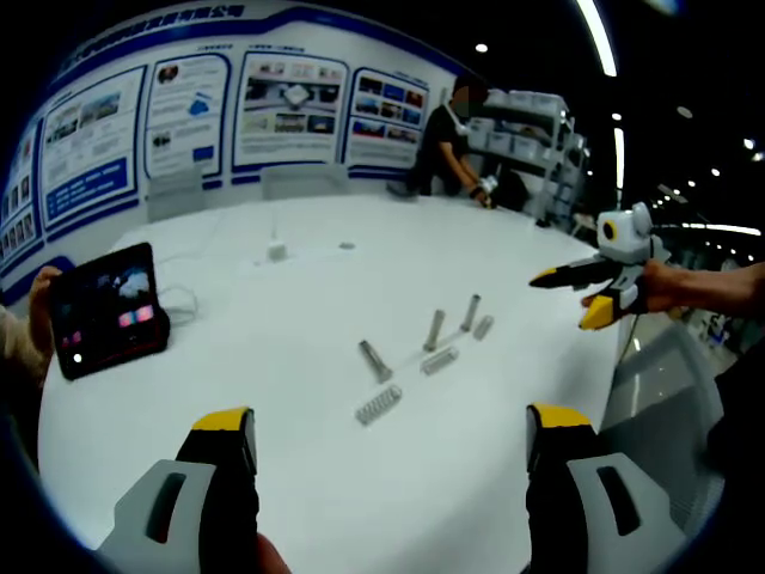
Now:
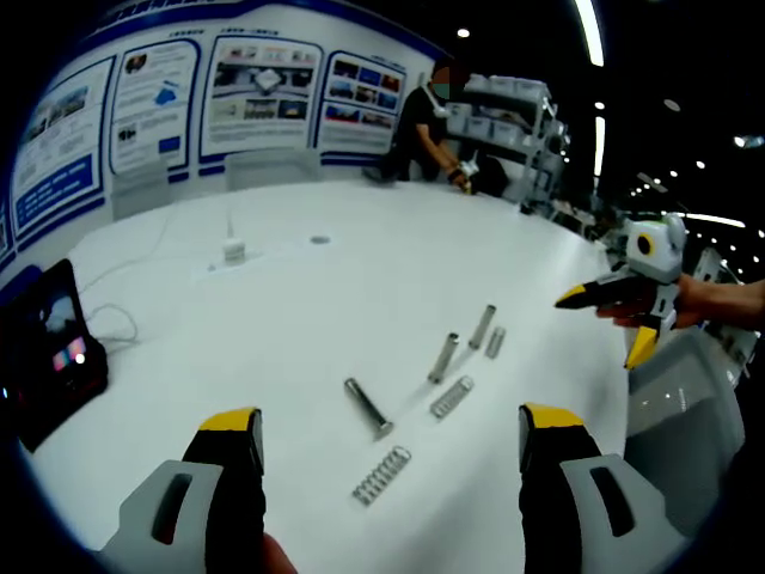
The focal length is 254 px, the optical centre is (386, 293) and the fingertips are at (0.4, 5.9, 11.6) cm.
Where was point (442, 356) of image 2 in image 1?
[433, 328]
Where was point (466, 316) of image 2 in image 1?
[462, 307]
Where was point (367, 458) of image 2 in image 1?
[369, 393]
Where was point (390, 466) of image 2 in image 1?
[385, 398]
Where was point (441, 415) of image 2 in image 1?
[430, 372]
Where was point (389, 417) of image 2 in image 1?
[389, 367]
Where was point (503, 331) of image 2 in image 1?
[491, 320]
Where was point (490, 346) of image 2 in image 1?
[478, 330]
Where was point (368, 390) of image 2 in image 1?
[376, 349]
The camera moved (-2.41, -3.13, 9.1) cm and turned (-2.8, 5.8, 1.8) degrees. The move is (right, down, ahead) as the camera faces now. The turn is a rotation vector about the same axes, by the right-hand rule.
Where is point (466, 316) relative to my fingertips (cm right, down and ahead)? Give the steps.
Same point in image 1: (462, 307)
Lens distortion: small
Corrected for the turn = (462, 307) rotated by (2.8, -5.8, -1.8) degrees = (435, 292)
Disparity in x = 435 − 466 = -31 px
Pixels from centre = 435 − 386 = 49 px
Depth = (focal length × move right − pixels from centre × move ahead) ÷ disparity = (254 × (-2.41) − 49 × 9.1) ÷ (-31) = (-612.14 − 445.9) ÷ (-31) = -1058.04 ÷ (-31) = 34.1 cm
Right of the camera ≈ 11.2 cm
Down from the camera ≈ 3.2 cm
From the fingertips = (right, down, depth) − fingertips = (11.2, 3.2, 34.1) − (0.4, 5.9, 11.6) = (10.8, -2.7, 22.5) cm
Between the fingers? no
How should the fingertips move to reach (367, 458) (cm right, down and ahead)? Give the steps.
Same point in image 1: (369, 393)
Lens distortion: too large to triangulate
Depth ≈ 16.3 cm
Right of the camera ≈ -1.4 cm
Down from the camera ≈ 12.5 cm
From the fingertips = (right, down, depth) − fingertips = (-1.4, 12.5, 16.3) − (0.4, 5.9, 11.6) = (-1.8, 6.6, 4.7) cm
Between the fingers? no
